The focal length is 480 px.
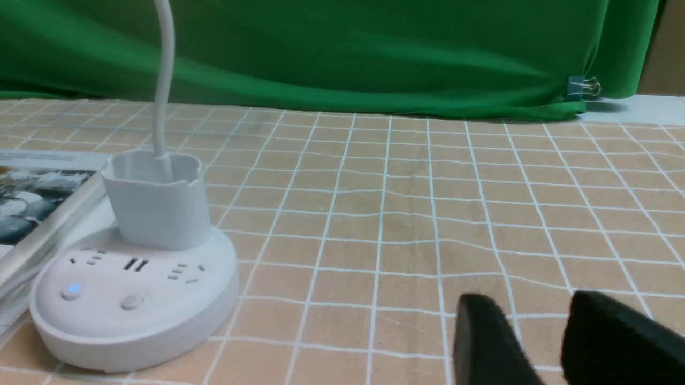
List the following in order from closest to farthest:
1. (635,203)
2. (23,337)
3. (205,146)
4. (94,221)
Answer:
1. (23,337)
2. (94,221)
3. (635,203)
4. (205,146)

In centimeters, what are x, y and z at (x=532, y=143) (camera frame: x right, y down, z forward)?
(21.7, -7.0, 58.8)

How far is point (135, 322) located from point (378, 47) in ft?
1.528

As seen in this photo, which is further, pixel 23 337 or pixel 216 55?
pixel 216 55

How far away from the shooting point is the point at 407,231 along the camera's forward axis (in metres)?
0.434

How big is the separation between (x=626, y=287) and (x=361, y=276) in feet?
0.667

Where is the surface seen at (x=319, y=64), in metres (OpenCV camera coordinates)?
(-0.044, -0.183, 0.649)

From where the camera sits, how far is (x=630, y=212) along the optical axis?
464 mm

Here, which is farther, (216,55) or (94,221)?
(216,55)

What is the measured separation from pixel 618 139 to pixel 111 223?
0.569 meters

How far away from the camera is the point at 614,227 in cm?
44.3

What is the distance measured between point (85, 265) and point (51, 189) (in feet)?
0.387

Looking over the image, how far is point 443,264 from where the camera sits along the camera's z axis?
15.60 inches

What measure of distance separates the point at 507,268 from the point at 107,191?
0.306m

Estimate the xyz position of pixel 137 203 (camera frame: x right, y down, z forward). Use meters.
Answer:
(-0.149, 0.001, 0.337)

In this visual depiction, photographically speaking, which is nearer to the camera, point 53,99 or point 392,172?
point 392,172

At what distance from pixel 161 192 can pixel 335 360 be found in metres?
0.161

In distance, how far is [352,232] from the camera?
433 mm

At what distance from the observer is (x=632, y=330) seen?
3.59 inches

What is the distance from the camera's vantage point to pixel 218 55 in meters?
0.647

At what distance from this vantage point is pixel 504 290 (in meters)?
0.371

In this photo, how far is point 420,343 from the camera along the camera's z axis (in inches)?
12.85

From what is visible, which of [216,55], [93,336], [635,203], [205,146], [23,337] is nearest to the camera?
[93,336]
